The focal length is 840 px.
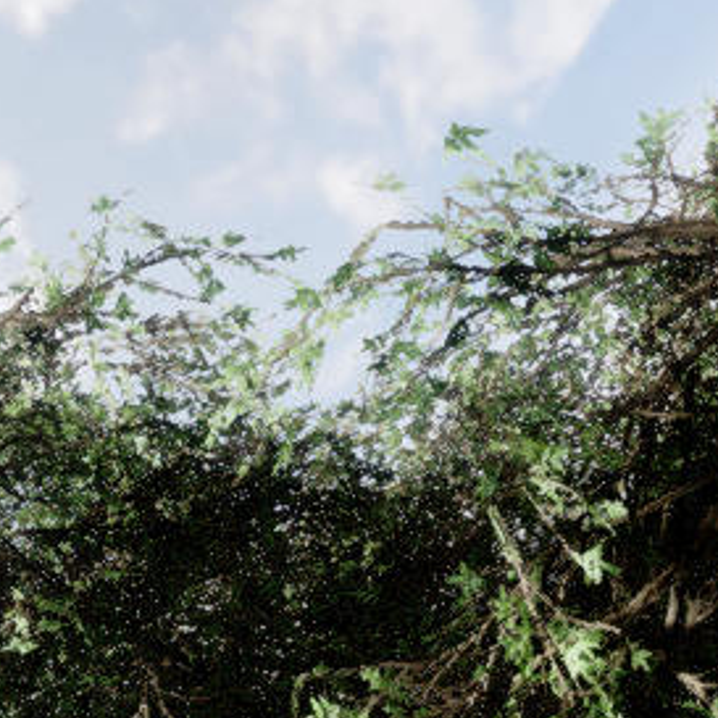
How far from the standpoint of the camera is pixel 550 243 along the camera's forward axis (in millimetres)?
2900

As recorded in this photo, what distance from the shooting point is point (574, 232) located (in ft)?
10.0

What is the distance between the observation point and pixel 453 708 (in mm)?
3688

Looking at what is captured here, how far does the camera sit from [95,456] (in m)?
4.22

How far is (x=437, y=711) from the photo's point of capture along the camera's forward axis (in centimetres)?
370
